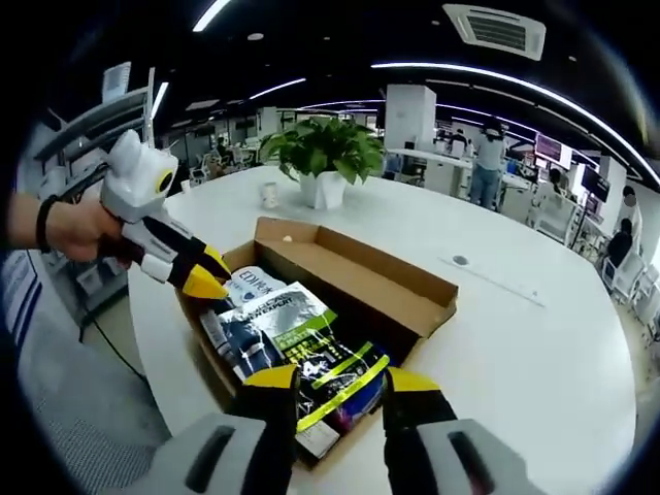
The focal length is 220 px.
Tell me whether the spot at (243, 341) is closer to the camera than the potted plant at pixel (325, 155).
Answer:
Yes
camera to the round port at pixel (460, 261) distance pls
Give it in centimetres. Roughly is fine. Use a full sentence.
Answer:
The z-distance from the camera to the round port at pixel (460, 261) is 45 cm.
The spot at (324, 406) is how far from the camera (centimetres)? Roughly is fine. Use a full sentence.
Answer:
The camera is separated from the spot at (324, 406) by 15 cm.
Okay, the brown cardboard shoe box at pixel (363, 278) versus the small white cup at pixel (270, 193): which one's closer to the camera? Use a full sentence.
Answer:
In the comparison between the brown cardboard shoe box at pixel (363, 278) and the small white cup at pixel (270, 193), the closer to the camera is the brown cardboard shoe box.
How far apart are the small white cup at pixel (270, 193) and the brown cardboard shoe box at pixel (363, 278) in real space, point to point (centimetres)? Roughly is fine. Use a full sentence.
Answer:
A string stretched from the small white cup at pixel (270, 193) to the brown cardboard shoe box at pixel (363, 278) would measure 51 cm.
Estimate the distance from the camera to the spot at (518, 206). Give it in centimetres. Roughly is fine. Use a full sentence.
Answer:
The camera sees the spot at (518, 206) at a depth of 213 cm.
